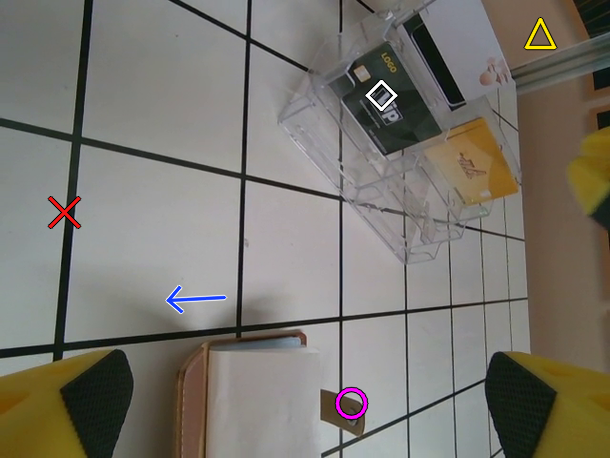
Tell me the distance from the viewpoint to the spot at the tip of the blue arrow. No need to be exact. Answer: It's roughly 8 inches from the lens.
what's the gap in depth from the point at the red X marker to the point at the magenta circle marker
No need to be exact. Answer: Approximately 2 inches.
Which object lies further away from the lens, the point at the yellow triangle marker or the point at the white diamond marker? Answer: The point at the yellow triangle marker.
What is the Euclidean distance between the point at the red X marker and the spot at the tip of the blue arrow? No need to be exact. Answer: About 3 inches apart.
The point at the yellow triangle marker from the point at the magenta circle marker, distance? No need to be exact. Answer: roughly 27 inches
